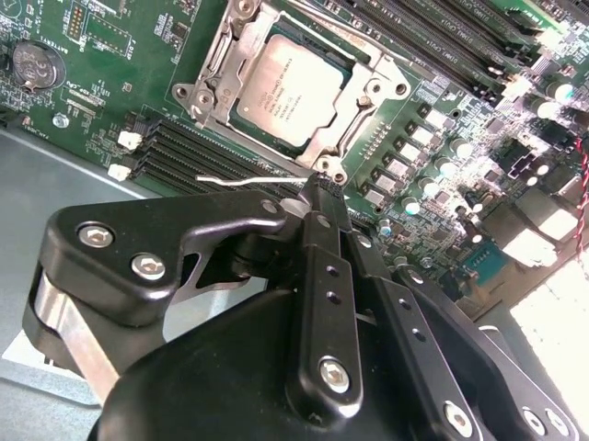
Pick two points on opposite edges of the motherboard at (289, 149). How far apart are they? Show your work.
True size ~ 26.6 cm
Endpoints: (64, 149), (582, 149)
Size in the image = 582 - 64 = 518 px
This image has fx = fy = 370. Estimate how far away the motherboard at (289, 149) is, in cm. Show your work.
Distance from the camera = focal length * true size / size in the image = 370 * 26.6 / 518 = 19.0 cm
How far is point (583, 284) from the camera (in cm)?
17.6
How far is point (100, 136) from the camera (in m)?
0.198
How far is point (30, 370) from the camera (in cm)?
11.8
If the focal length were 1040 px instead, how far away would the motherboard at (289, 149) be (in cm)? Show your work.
Distance from the camera = focal length * true size / size in the image = 1040 * 26.6 / 518 = 53.4 cm
